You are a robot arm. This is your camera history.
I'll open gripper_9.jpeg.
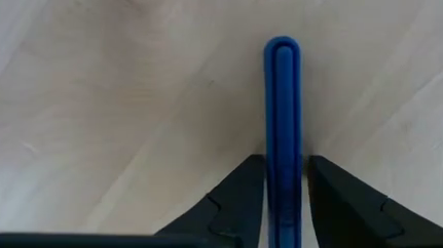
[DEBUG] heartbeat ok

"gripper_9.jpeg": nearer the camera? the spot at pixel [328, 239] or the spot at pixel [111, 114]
the spot at pixel [328, 239]
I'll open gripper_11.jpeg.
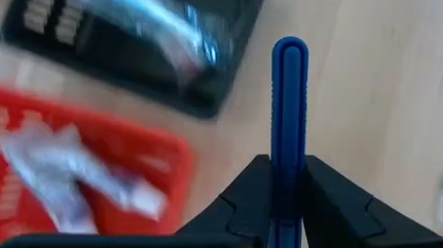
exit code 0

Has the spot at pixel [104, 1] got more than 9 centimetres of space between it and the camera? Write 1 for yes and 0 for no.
1
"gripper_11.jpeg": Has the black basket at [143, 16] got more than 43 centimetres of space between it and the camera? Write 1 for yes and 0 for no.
0
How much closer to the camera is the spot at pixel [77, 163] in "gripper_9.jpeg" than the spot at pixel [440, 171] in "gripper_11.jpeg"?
7.9 centimetres
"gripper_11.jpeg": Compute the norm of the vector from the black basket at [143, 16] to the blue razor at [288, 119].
14.7 centimetres
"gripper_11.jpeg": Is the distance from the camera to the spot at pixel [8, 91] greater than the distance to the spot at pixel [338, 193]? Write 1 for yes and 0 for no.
1
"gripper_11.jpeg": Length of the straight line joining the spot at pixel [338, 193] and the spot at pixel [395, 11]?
18.1 centimetres
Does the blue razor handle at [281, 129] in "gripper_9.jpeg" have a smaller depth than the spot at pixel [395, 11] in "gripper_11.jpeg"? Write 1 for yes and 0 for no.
1
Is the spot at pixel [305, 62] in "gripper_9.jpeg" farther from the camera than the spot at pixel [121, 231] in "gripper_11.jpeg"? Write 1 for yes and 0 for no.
0
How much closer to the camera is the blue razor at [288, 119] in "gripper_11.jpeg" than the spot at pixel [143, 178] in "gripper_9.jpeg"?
2.2 centimetres
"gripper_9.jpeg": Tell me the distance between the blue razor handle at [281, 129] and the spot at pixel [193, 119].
2.9 centimetres
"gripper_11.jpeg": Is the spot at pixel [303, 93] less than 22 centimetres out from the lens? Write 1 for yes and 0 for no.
1
